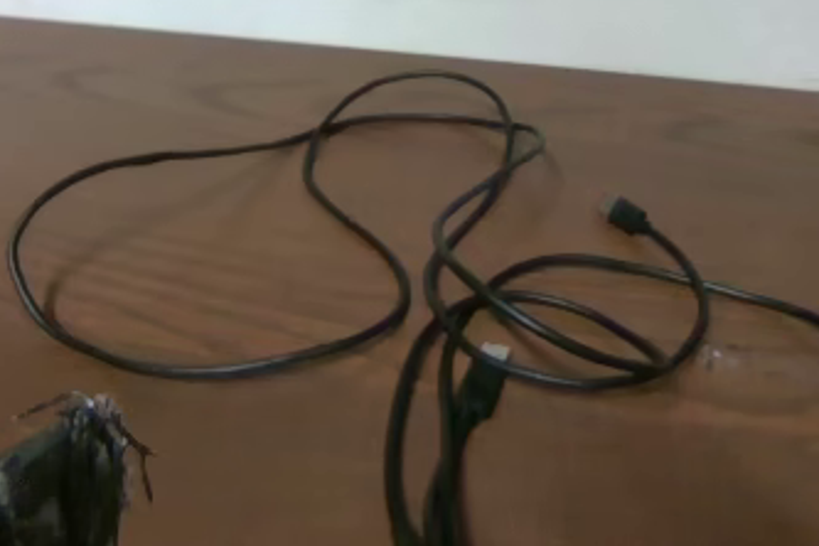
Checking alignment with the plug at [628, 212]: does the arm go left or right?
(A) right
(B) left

(A) right

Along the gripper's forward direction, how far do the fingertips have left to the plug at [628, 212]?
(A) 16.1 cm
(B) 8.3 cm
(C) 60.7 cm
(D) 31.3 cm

(D) 31.3 cm

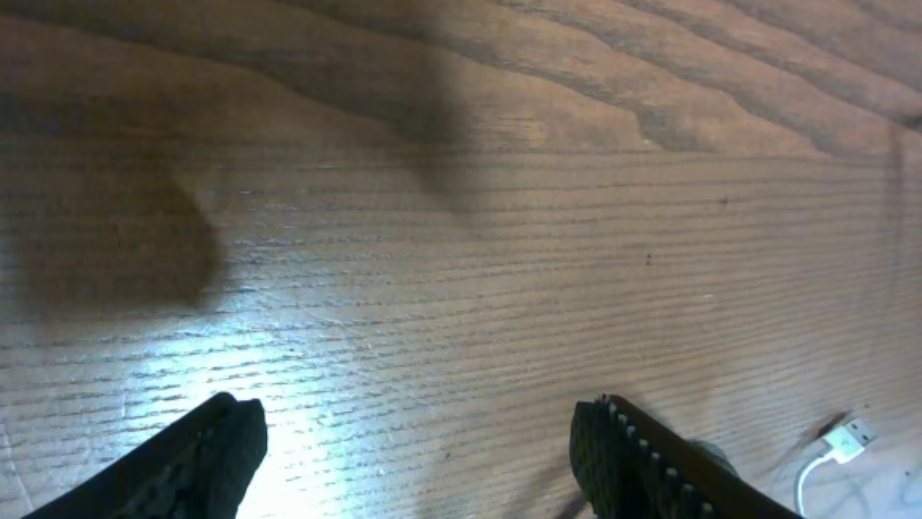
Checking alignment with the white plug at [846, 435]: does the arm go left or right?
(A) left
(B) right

(B) right

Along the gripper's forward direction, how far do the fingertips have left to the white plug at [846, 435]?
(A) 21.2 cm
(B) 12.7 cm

(B) 12.7 cm

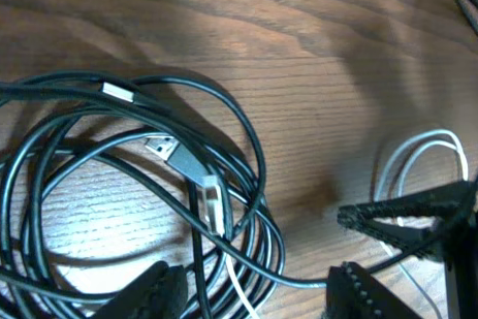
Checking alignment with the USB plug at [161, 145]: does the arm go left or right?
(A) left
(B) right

(A) left

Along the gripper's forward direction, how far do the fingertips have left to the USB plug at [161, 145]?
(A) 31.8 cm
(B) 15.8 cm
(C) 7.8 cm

(C) 7.8 cm

